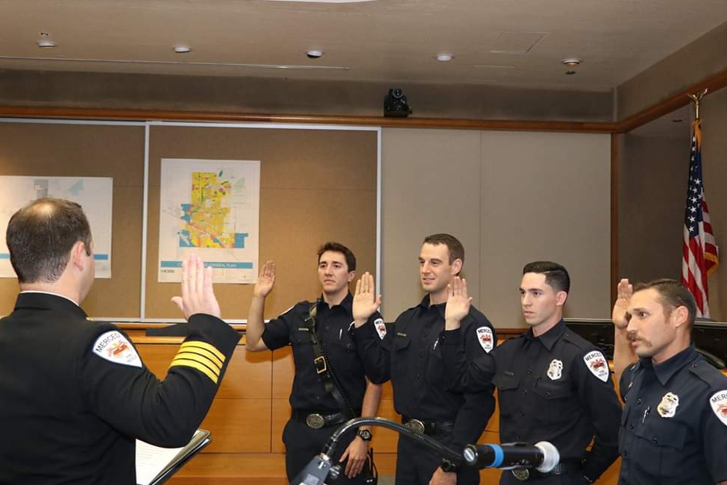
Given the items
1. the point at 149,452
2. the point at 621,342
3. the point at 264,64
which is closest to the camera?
the point at 149,452

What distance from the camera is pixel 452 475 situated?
334cm

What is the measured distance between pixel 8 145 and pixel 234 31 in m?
2.50

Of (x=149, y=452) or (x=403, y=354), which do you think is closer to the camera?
(x=149, y=452)

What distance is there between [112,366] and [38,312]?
24 cm

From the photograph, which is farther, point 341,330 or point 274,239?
point 274,239

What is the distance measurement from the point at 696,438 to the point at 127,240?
214 inches

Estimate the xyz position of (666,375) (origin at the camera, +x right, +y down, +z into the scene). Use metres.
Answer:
(1.01, 0.44, 2.62)

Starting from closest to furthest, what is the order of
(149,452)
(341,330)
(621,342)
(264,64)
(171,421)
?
(171,421)
(149,452)
(621,342)
(341,330)
(264,64)

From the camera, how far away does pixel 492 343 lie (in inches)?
141

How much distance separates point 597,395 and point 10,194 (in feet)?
18.3

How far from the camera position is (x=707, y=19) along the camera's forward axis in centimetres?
547

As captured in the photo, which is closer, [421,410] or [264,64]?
[421,410]

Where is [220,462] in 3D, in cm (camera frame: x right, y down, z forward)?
(-89, 137, 486)

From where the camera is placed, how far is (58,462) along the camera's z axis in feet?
5.44

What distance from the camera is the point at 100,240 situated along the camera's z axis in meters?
6.83

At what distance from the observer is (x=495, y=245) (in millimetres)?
7185

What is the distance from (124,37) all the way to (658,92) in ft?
14.3

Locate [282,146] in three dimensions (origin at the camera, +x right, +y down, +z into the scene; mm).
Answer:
(-730, -861, 7047)

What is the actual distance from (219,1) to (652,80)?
3.75 metres

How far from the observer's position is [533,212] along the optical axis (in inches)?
285

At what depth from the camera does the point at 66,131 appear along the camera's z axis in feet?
22.6

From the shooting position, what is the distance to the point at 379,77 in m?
7.11
